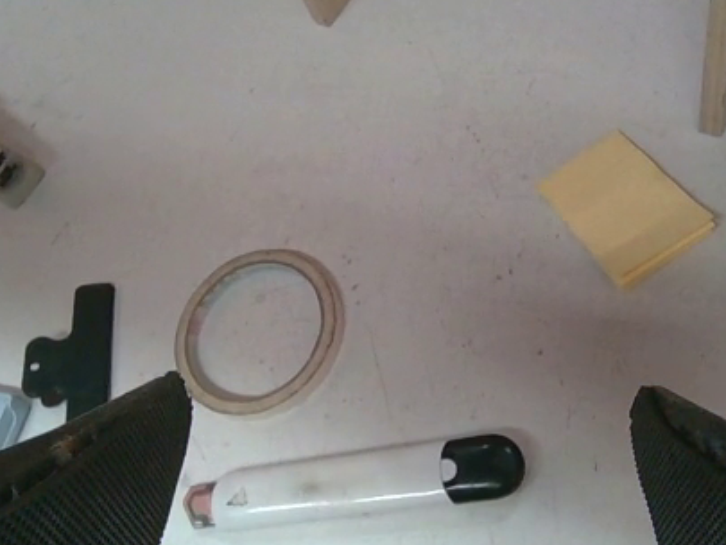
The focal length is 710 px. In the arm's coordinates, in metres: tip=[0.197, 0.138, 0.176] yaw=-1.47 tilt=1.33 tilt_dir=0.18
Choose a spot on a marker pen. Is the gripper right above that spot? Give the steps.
Marker pen: at (8, 176)
Spot straight below the gripper: (530, 525)
Gap right in the image ≈ -0.327 m
Gap up in the image ≈ 0.228 m
Image right, in the arm's axes = (cos(yaw), sin(yaw)) = (cos(-1.47), sin(-1.47)) = (0.101, -0.995)
Image up, in the arm's axes = (-sin(yaw), cos(yaw)) = (0.995, 0.101)
Move = gap right * image right + gap up * image up = -0.327 * (0.101, -0.995) + 0.228 * (0.995, 0.101) = (0.194, 0.348) m
New position = tip + move = (0.197, 0.138) + (0.194, 0.348) = (0.391, 0.486) m
Length of the move = sqrt(0.194^2 + 0.348^2) = 0.398 m
Lined up (within 0.02 m)? 0.398 >= 0.02, so no
